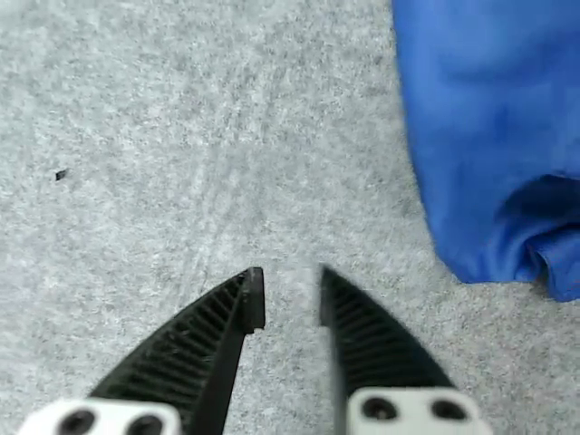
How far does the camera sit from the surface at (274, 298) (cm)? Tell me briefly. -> Looking through the camera, the surface at (274, 298) is about 21.2 cm away.
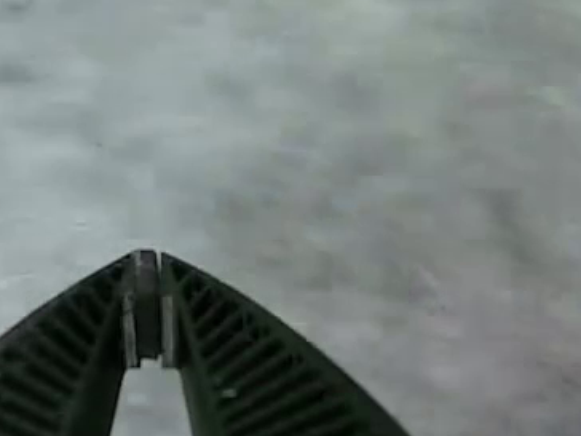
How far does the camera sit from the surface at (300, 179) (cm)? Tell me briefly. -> Looking through the camera, the surface at (300, 179) is about 16.7 cm away.
